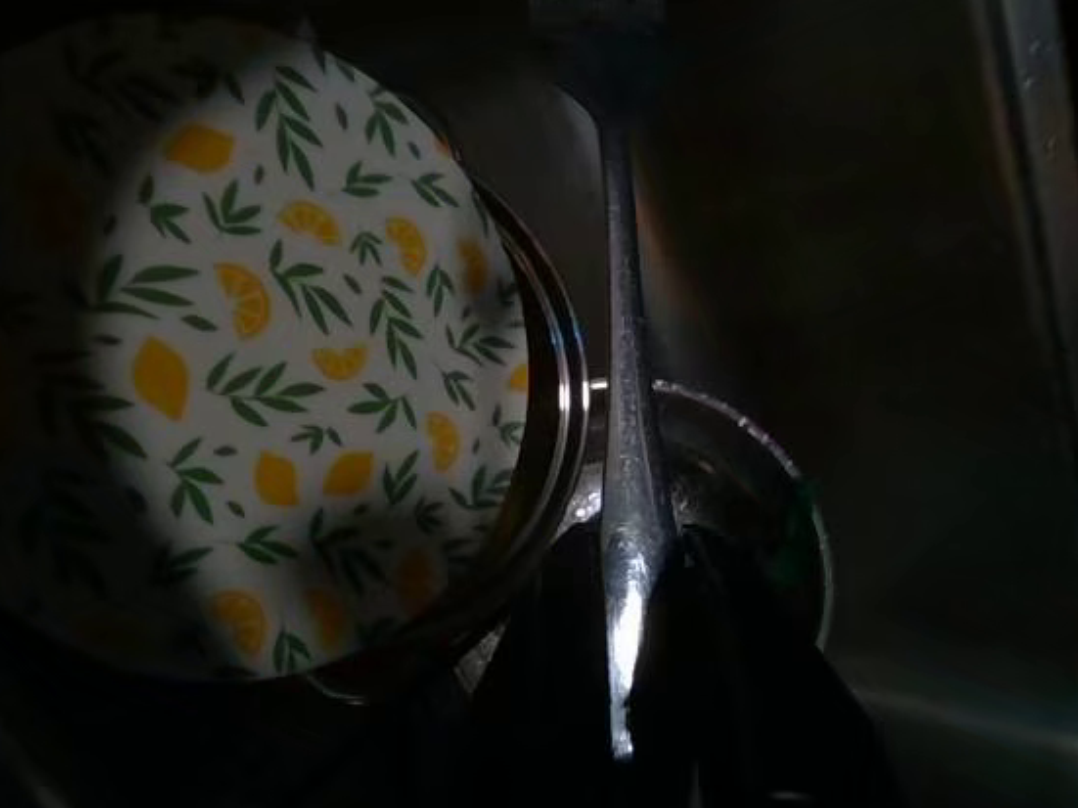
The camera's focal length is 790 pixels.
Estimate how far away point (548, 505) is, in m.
0.295
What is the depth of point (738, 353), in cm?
39.0
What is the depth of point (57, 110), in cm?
18.4
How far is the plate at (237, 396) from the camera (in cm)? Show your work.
Actual size ≈ 17.8 cm
Opposite edges: (237, 24), (237, 677)
Size in pixels = 677 − 24 = 653 px
Distance from the camera = focal length × actual size ÷ size in pixels = 790 × 17.8 ÷ 653 = 21.5 cm
